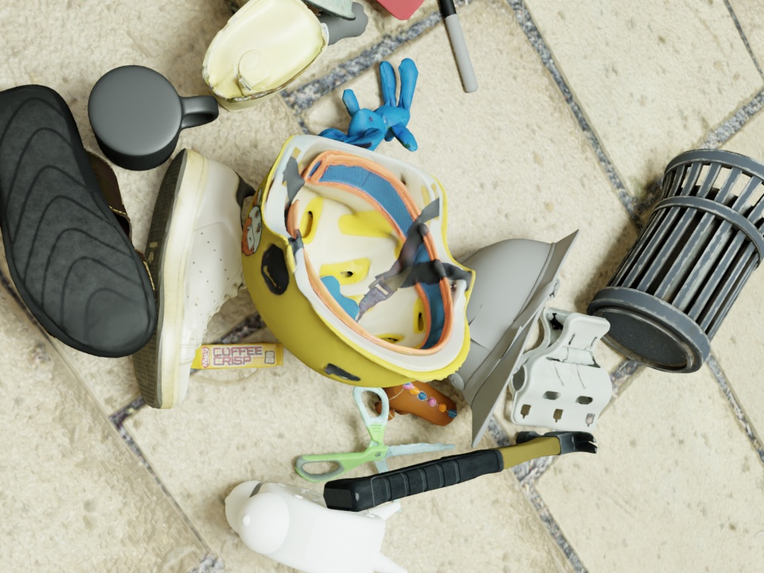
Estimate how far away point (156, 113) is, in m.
0.623
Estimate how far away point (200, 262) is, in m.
0.643
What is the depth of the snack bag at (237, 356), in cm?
72.4
